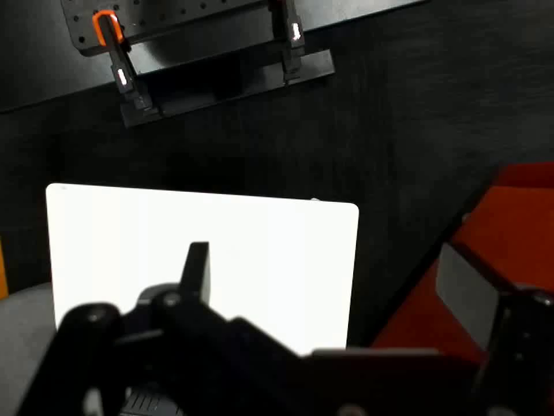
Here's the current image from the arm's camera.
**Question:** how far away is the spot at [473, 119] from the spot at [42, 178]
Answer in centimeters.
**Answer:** around 135 centimeters

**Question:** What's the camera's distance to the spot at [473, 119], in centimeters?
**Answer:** around 138 centimeters

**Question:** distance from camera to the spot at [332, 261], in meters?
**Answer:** around 0.64 meters

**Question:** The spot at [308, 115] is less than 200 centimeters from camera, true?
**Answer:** yes

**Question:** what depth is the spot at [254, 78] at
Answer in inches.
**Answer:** around 49 inches

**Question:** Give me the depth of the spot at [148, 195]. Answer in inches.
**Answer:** around 24 inches

